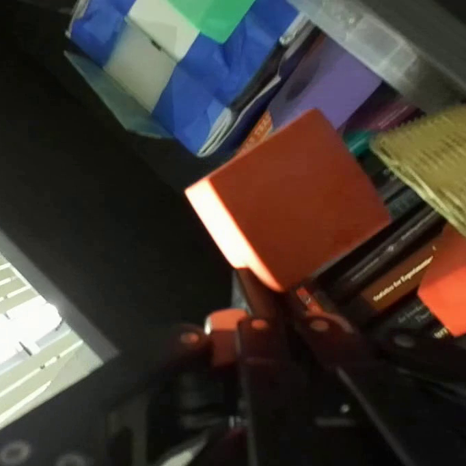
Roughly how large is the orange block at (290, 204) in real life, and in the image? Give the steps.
Actual span ≈ 4.9 cm
Edge pixels: (221, 249), (356, 162)
Span in pixels = √((356 - 221)² + (249 - 162)²) = 161 px
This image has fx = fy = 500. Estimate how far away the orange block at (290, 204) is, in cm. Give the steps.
Distance from the camera = focal length · actual span / span in pixels = 500 · 4.9 / 161 = 15.2 cm
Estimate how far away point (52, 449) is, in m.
0.084
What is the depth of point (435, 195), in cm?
32.0
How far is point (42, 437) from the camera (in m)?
0.087
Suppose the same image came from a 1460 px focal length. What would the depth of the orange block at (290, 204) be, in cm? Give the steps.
Distance from the camera = focal length · actual span / span in pixels = 1460 · 4.9 / 161 = 44.4 cm
